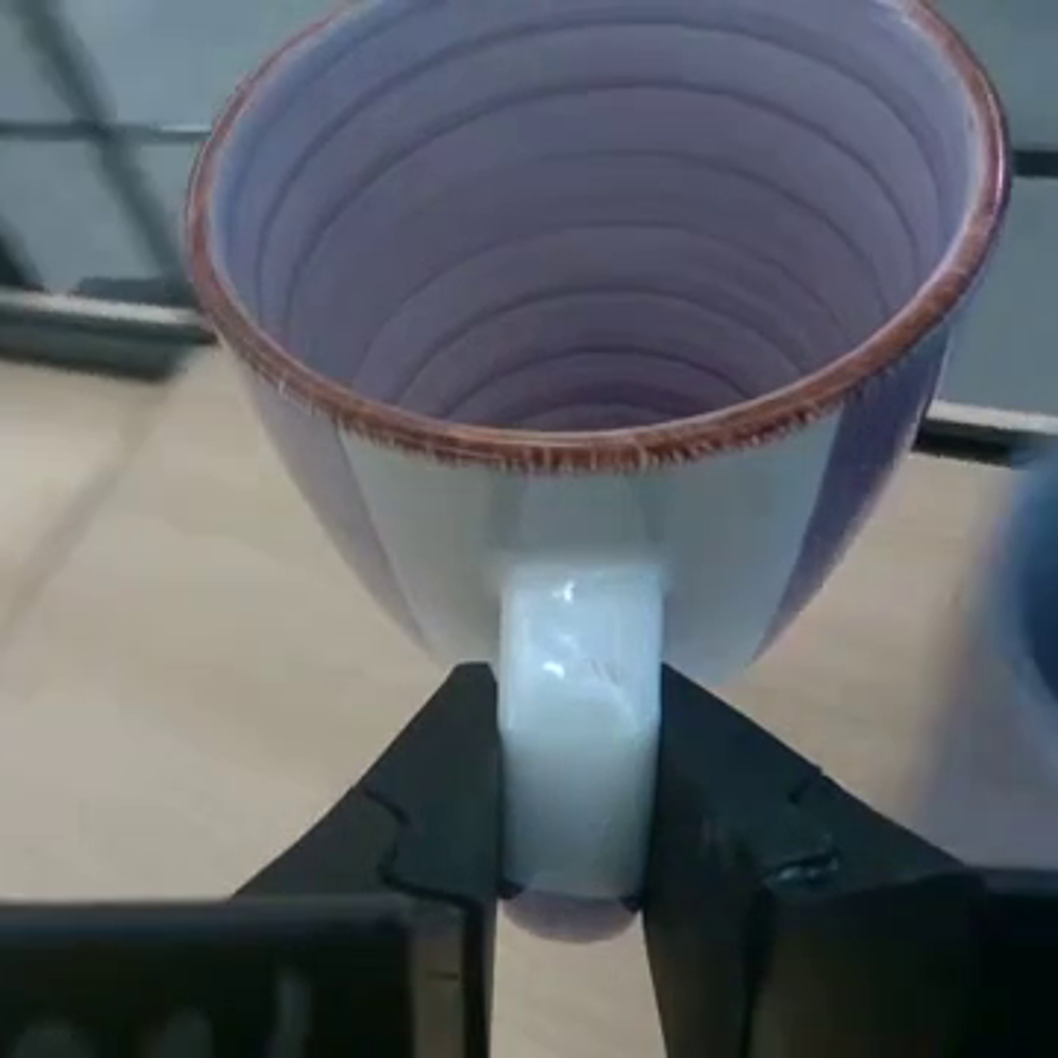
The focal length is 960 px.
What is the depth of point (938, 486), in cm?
25.8
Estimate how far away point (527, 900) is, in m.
0.090
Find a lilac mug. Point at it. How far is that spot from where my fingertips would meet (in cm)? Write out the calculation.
Where the fingertips would meet: at (545, 697), depth ≈ 10.9 cm
Lilac mug: at (595, 224), depth ≈ 14.2 cm
Ahead = object depth - fingertip depth = 14.2 - 10.9 = 3.3 cm
Right of the fingertips ≈ 1.1 cm
Down from the fingertips ≈ -6.5 cm
Distance = sqrt(ahead^2 + right^2 + down^2) = sqrt(3.3^2 + 1.1^2 + (-6.5)^2) = 7.4 cm
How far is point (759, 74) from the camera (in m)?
0.119
